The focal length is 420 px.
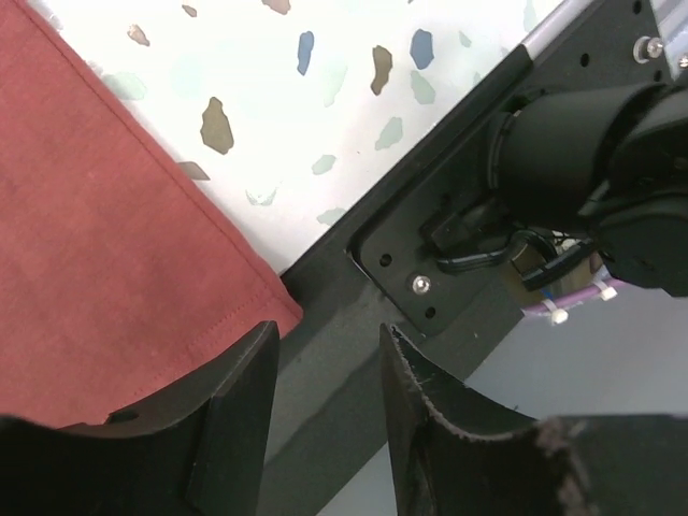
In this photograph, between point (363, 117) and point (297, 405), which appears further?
point (297, 405)

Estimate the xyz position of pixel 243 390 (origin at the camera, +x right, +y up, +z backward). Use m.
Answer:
(-0.024, -0.029, -0.093)

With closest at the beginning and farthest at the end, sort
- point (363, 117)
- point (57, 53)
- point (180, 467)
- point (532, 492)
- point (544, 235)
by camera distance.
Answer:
point (532, 492)
point (180, 467)
point (57, 53)
point (363, 117)
point (544, 235)

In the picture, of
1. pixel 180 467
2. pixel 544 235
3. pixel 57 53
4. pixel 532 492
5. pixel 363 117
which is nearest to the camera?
pixel 532 492

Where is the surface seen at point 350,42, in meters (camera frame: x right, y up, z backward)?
(0.000, 0.090, -0.170)

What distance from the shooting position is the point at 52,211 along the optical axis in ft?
0.48

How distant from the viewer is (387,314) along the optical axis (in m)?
0.21

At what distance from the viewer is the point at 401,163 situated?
19.4 cm

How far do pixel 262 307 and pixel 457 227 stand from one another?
0.312 feet

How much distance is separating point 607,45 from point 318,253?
0.587ft

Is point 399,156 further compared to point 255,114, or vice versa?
point 399,156

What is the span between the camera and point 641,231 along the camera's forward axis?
0.12 m

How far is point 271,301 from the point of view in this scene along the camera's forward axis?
0.18 meters

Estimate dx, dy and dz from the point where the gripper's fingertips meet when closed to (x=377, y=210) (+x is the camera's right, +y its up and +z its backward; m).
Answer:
(0.021, 0.048, -0.047)

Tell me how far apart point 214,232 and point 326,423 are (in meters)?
0.11

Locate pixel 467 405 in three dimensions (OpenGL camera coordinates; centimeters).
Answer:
(2.1, -2.7, -7.7)

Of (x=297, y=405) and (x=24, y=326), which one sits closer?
(x=24, y=326)

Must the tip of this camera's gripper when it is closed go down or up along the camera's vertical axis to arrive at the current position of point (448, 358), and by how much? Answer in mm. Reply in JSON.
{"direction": "down", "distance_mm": 29}

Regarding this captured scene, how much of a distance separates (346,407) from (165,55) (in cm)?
17.6

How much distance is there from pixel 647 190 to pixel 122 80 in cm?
17.4

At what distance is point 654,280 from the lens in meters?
0.13

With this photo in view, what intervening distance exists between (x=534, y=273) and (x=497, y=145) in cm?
6.6

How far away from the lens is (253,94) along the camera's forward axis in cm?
16.2

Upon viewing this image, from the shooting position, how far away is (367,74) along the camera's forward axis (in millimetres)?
176

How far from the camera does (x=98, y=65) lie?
0.461 feet

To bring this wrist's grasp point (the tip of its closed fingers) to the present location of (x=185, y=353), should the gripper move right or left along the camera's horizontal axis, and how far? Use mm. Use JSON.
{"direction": "left", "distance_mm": 62}

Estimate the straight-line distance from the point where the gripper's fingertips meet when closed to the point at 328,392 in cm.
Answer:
7.4
